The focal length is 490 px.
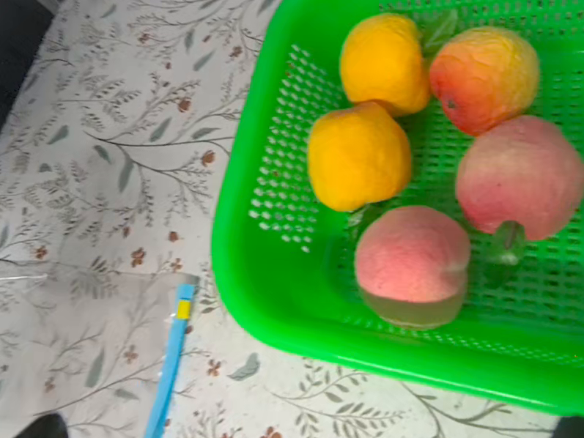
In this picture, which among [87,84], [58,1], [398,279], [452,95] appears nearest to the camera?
[398,279]

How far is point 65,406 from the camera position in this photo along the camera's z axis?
0.444m

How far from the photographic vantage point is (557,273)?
30.6cm

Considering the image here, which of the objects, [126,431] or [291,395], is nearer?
[291,395]

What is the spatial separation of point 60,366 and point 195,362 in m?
0.142

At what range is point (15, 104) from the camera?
2.099 feet

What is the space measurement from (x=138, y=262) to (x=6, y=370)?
155 mm

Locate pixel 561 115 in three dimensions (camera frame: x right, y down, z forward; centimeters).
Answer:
(19.1, -6.9, 33.3)

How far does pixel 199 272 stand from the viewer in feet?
1.412

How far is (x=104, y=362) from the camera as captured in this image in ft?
1.451

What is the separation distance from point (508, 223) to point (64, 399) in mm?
385

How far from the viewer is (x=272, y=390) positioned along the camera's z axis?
0.369 meters

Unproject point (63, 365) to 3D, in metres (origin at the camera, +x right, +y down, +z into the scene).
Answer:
(-0.199, 0.117, 0.459)

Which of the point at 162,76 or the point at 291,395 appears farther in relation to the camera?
the point at 162,76

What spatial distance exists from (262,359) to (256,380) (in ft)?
0.047

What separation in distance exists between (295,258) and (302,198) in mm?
41

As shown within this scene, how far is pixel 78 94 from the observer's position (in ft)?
1.938

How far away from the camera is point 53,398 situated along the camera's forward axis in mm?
452

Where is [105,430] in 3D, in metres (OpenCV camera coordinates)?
(-0.147, 0.153, 0.418)

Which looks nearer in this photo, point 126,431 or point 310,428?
point 310,428

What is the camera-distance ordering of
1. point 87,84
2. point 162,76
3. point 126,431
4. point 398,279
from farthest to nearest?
point 87,84 → point 162,76 → point 126,431 → point 398,279

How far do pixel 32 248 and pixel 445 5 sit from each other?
458 millimetres

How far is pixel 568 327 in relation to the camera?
29.4 cm
